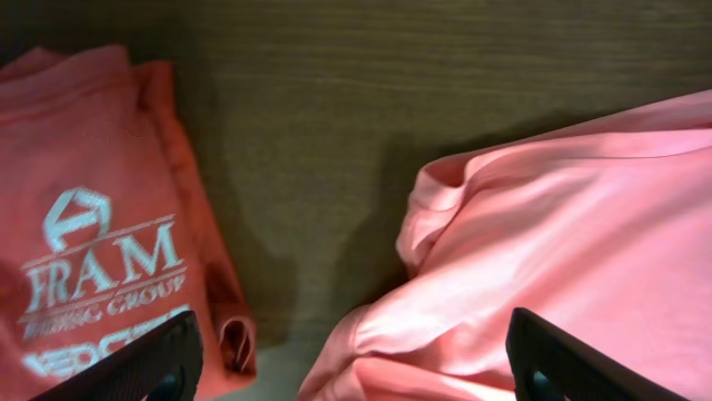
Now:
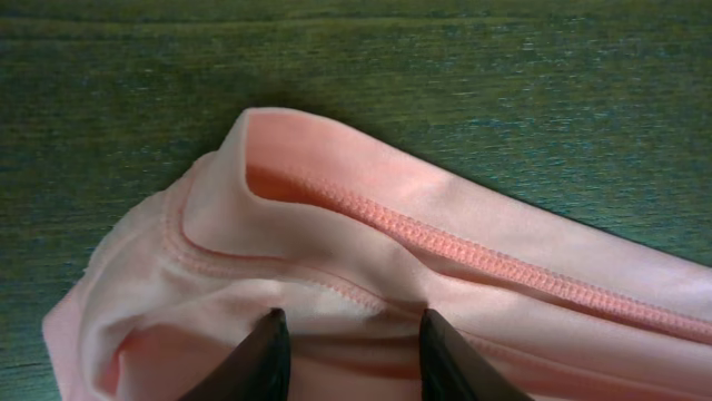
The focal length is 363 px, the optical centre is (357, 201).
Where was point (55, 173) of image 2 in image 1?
[349, 138]
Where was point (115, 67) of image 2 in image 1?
[380, 99]
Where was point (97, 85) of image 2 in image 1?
[372, 105]
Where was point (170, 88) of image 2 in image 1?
[401, 109]
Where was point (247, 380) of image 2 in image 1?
on the gripper
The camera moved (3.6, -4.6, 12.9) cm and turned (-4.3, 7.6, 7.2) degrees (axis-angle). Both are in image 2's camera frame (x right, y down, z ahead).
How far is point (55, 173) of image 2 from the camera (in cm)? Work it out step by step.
Match in image 1: (349, 138)
Lens distortion: small
Without the rotation = (349, 138) rotated by (4.3, -7.6, -7.2) degrees = (290, 113)
Disparity in x = 290 - 55 = 235 px
Pixels from centre = 290 - 357 = -67 px
Depth = (focal length * move right - pixels from centre * move ahead) / disparity = (363 * 3.6 - (-67) * 12.9) / 235 = (1306.8 - (-864.3)) / 235 = 2171.1 / 235 = 9.2 cm
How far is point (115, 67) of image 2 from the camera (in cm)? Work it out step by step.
Match in image 1: (380, 99)
Lens distortion: small
Without the rotation = (380, 99) rotated by (4.3, -7.6, -7.2) degrees = (317, 70)
Disparity in x = 317 - 115 = 202 px
Pixels from centre = 317 - 357 = -40 px
Depth = (focal length * move right - pixels from centre * move ahead) / disparity = (363 * 3.6 - (-40) * 12.9) / 202 = (1306.8 - (-516)) / 202 = 1822.8 / 202 = 9.0 cm
